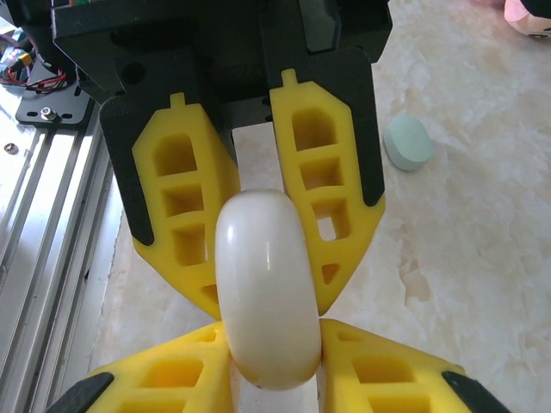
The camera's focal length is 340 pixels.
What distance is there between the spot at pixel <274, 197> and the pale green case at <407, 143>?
roughly 31.1 cm
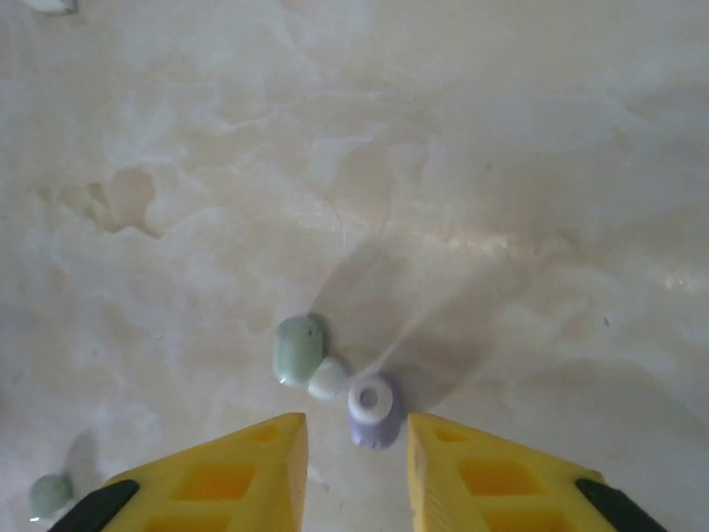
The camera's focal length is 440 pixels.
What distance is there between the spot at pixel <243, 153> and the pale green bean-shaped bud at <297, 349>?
roughly 6.9 cm
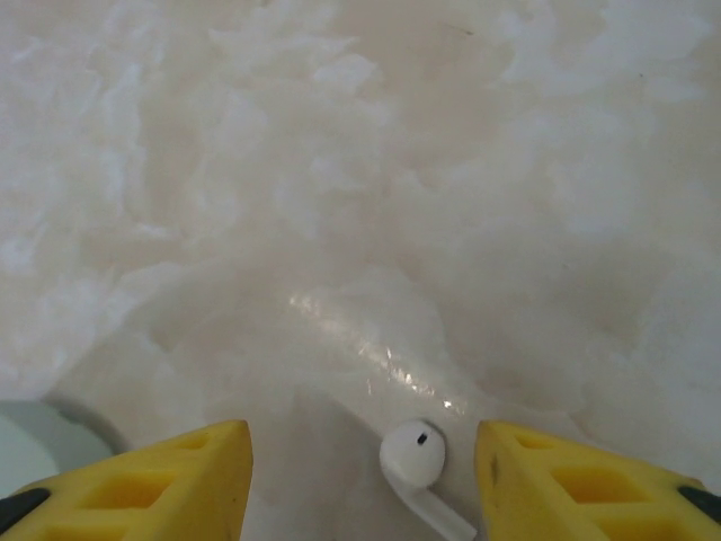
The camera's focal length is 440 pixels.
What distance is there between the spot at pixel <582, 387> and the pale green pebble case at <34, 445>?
roughly 14.6 cm
